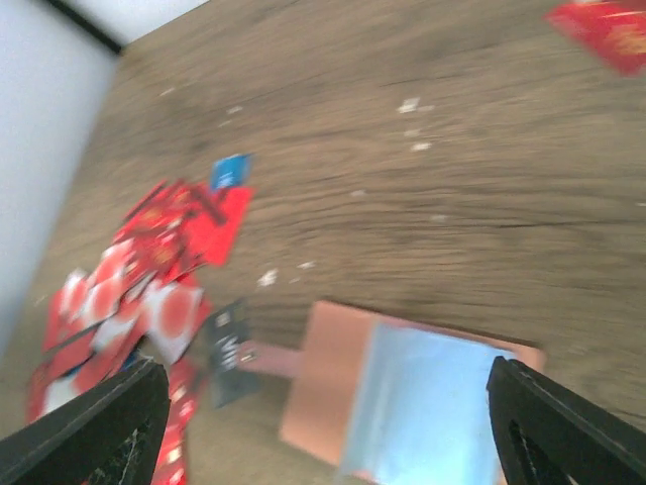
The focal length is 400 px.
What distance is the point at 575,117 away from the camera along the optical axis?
25.9cm

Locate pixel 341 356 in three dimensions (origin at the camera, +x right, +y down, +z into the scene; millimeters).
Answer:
(15, 84, 291)

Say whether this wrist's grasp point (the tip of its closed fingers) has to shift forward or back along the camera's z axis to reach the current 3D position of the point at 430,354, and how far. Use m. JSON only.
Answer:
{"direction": "forward", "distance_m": 0.151}

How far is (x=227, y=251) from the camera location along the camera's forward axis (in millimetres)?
397

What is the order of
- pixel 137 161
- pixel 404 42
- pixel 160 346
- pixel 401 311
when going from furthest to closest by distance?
pixel 137 161 → pixel 160 346 → pixel 404 42 → pixel 401 311

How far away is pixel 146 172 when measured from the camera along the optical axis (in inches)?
21.47

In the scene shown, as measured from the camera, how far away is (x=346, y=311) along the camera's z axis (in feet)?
0.99

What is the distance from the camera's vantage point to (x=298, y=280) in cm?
33.8

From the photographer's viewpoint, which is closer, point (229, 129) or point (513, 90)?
point (513, 90)

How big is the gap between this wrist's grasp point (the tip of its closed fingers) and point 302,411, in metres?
0.21

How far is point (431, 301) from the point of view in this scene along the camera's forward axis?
27.0 cm

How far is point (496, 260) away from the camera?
0.839 feet

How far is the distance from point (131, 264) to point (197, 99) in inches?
9.42

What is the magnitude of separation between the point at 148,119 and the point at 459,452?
1.943 feet

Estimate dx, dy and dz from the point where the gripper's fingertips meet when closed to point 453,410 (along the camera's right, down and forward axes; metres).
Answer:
(0.076, 0.064, 0.133)

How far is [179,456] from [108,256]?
28.5 cm

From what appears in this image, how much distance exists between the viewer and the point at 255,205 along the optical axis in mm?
399

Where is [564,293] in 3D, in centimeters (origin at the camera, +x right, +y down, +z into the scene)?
(14.3, 3.0, 22.9)

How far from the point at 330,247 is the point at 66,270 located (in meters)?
0.46

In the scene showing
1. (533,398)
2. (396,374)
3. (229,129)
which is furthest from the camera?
(229,129)

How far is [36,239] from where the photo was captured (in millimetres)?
683

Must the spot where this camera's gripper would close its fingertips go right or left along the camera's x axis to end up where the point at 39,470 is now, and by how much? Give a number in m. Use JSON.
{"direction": "left", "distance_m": 0.043}

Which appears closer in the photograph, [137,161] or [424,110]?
[424,110]

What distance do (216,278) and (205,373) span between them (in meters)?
0.09

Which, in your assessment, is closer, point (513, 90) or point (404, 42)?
point (513, 90)

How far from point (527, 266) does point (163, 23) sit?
760mm

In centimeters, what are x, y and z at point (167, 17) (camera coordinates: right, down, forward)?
(-27.7, -40.4, 70.2)
